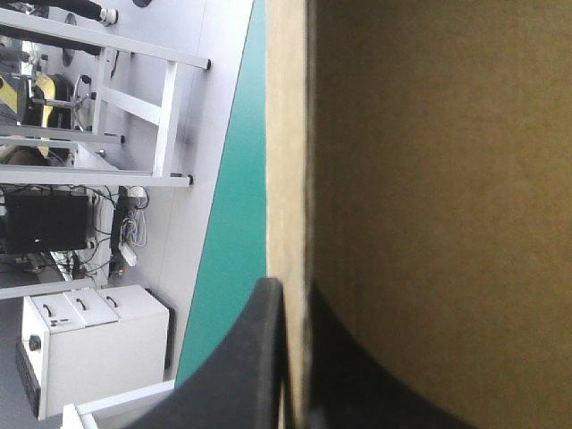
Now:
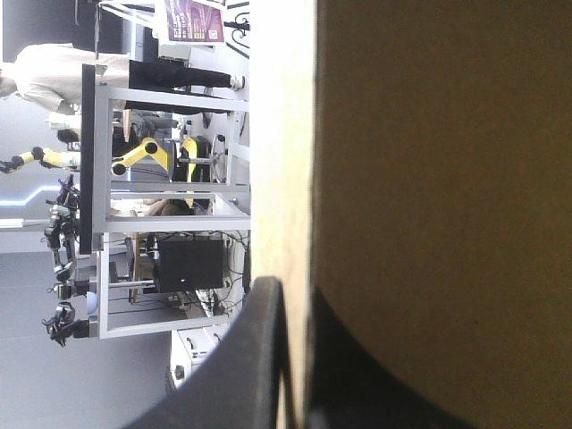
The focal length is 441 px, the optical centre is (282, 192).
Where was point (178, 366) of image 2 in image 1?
[33, 336]
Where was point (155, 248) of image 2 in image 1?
[2, 203]
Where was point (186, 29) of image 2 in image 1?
out of view
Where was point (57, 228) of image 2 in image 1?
out of view
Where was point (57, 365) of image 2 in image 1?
out of view
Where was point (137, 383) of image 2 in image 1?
out of view
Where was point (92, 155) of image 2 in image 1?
out of view
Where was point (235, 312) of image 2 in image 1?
[100, 274]
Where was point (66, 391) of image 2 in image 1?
out of view
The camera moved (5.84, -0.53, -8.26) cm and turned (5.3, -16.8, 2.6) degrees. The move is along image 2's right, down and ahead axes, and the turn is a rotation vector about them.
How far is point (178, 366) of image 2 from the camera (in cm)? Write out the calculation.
Same point in image 1: (33, 336)
Lens distortion: small
Without the rotation = (33, 336) rotated by (-5.3, 16.8, -2.6) degrees = (185, 372)
Parallax in x = 185 - 178 = 7 px, too small to triangulate
Estimated depth ~ 243.0 cm
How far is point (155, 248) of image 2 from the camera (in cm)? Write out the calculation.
Same point in image 1: (2, 203)
Lens distortion: small
Without the rotation = (2, 203) rotated by (-5.3, 16.8, -2.6) degrees = (159, 249)
Parallax in x = 159 - 155 = 4 px, too small to triangulate
Estimated depth ~ 294.4 cm
